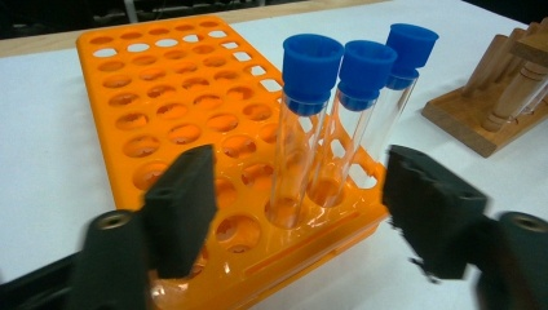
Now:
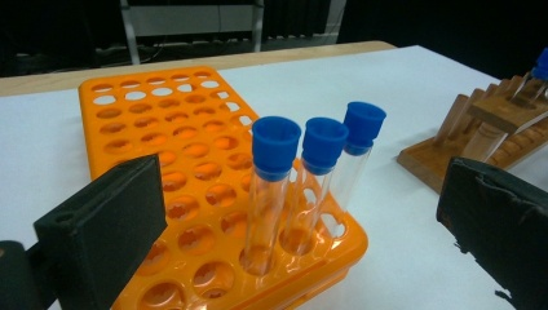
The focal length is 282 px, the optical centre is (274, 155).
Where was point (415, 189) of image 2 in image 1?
[442, 142]
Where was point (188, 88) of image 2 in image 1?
[194, 38]
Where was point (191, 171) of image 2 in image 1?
[205, 123]
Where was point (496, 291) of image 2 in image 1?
hidden
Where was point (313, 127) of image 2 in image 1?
[354, 49]
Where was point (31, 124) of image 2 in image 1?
[31, 85]
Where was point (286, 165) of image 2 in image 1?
[324, 94]
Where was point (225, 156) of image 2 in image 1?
[241, 107]
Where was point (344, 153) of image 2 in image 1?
[385, 85]
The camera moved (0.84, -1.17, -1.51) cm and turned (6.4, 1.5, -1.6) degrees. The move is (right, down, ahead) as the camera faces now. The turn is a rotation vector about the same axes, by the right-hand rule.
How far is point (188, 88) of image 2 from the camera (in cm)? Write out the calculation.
Match in image 1: (194, 38)
Lens distortion: small
Corrected for the turn = (194, 38) rotated by (-6.4, -1.5, 1.6) degrees = (192, 71)
Disparity in y = 71 − 88 = -17 px
Pixels from centre = 71 − 155 = -84 px
Depth = (focal length × move down − pixels from centre × move ahead) / disparity = (282 × (-1.17) − (-84) × (-1.51)) / (-17) = (-329.94 − 126.84) / (-17) = -456.78 / (-17) = 26.9 cm
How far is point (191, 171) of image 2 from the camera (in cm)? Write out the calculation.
Match in image 1: (205, 123)
Lens distortion: small
Corrected for the turn = (205, 123) rotated by (-6.4, -1.5, 1.6) degrees = (198, 153)
Disparity in y = 153 − 171 = -18 px
Pixels from centre = 153 − 155 = -2 px
Depth = (focal length × move down − pixels from centre × move ahead) / disparity = (282 × (-1.17) − (-2) × (-1.51)) / (-18) = (-329.94 − 3.02) / (-18) = -332.96 / (-18) = 18.5 cm
